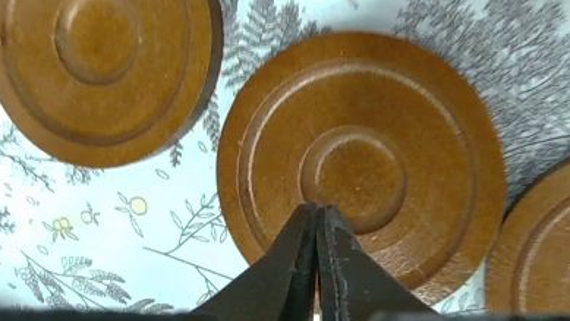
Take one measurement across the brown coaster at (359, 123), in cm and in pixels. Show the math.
True span ≈ 10.6 cm
Edges: (225, 127), (505, 191)
Span in pixels = √((505 − 225)² + (191 − 127)²) = 287 px
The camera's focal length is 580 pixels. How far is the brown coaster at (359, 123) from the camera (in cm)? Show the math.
Depth = focal length × true span ÷ span in pixels = 580 × 10.6 ÷ 287 = 21.4 cm
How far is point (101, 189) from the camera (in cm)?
25.3
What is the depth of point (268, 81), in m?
0.217
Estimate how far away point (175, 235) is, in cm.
24.6
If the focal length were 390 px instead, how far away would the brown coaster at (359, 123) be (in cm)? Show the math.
Depth = focal length × true span ÷ span in pixels = 390 × 10.6 ÷ 287 = 14.4 cm
